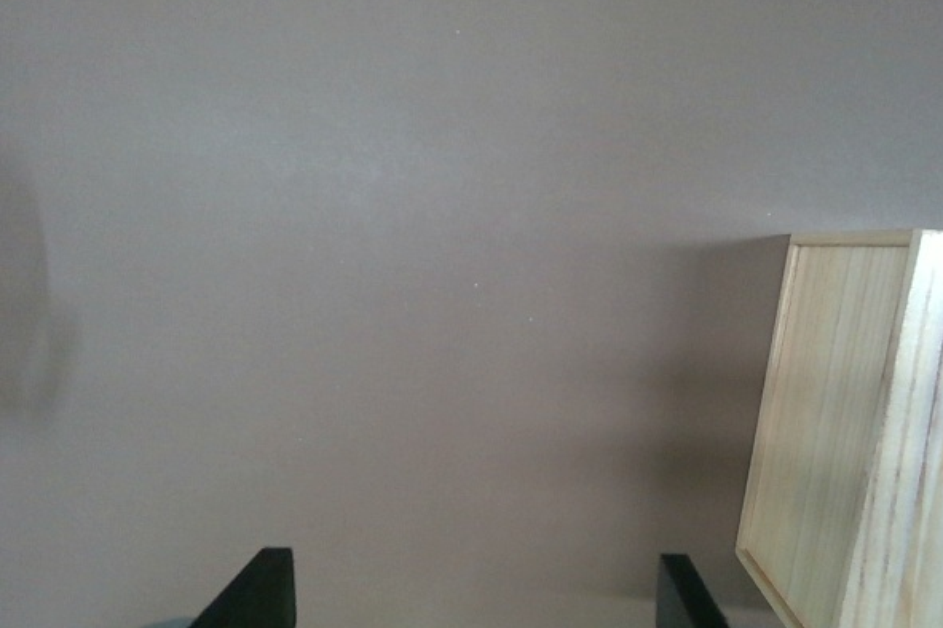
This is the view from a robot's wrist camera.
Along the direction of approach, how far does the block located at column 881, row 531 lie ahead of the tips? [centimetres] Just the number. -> 27.4
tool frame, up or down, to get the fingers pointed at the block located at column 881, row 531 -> down
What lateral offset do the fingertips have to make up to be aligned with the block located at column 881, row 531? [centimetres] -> right: 27.5
